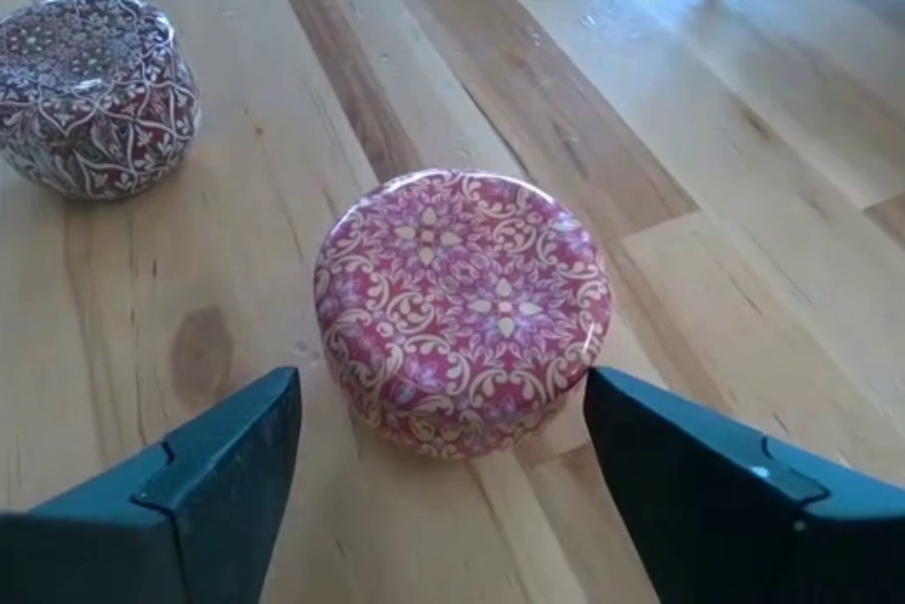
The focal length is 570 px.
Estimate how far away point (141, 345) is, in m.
0.155
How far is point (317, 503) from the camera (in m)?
0.133
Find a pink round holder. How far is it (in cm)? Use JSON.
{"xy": [465, 282], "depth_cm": 11.4}
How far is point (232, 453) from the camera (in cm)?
7.2
